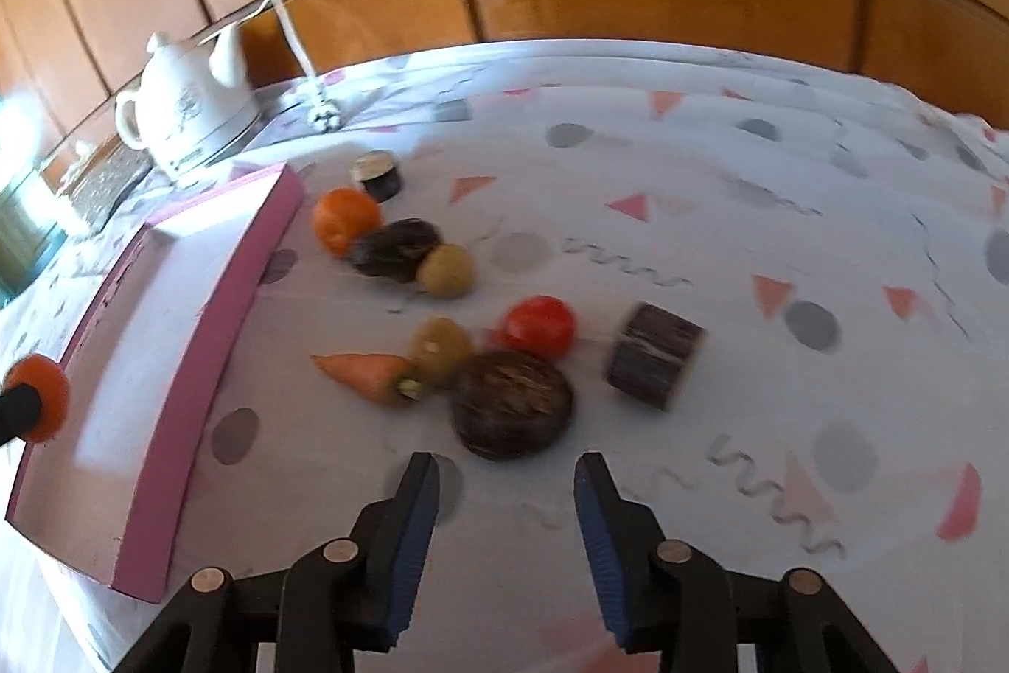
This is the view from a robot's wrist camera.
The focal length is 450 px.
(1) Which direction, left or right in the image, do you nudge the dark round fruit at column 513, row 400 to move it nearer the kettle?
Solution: left
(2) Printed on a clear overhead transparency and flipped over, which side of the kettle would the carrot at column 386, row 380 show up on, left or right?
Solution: left
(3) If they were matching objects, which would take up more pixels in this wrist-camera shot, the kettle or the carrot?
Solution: the carrot
